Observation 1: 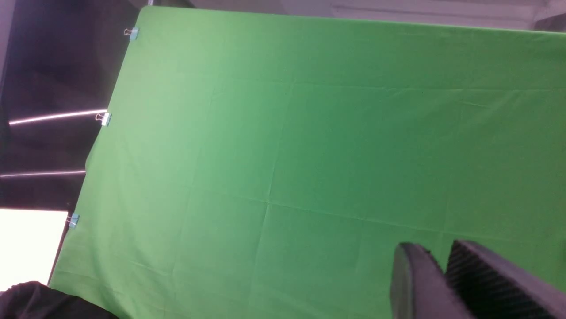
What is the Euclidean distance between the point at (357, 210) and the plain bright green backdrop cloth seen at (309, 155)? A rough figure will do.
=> Best guess: 14 cm.
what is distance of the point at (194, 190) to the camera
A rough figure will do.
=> Roughly 82 cm.
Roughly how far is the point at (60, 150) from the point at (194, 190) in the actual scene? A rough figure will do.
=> Approximately 45 cm.
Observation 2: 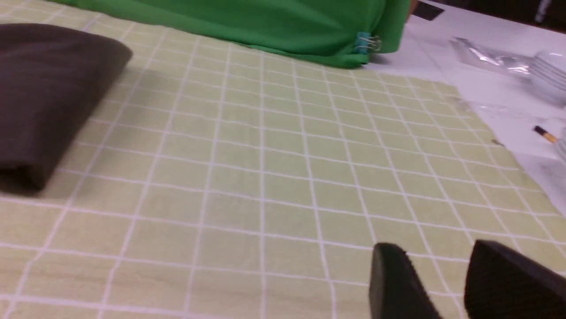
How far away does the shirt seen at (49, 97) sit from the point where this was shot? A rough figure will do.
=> Its depth is about 34 cm.
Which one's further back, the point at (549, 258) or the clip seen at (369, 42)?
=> That would be the clip seen at (369, 42).
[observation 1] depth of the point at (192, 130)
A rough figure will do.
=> Close to 86 cm.
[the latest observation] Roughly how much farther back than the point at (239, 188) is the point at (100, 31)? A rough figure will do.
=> The point at (100, 31) sits 20 cm further back.
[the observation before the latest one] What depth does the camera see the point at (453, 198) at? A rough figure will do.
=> It's 65 cm away.
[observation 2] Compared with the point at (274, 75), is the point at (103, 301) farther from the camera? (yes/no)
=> no
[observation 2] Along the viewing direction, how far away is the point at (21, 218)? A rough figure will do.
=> That's 27 cm.
